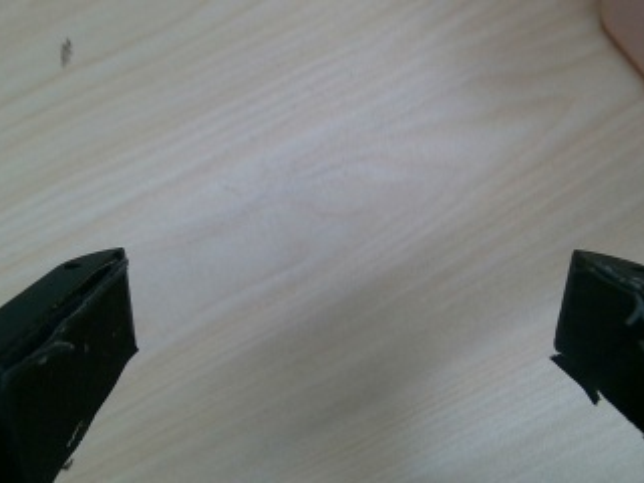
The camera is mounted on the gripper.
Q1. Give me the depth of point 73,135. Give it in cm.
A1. About 20.3 centimetres.

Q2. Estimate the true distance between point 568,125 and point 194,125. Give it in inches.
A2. About 6.3 inches.

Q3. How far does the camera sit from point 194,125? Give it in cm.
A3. About 19.8 centimetres.

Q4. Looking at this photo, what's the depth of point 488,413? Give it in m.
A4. About 0.162 metres.

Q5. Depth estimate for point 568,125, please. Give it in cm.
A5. About 18.4 centimetres.

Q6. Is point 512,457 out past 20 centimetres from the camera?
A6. Nope.

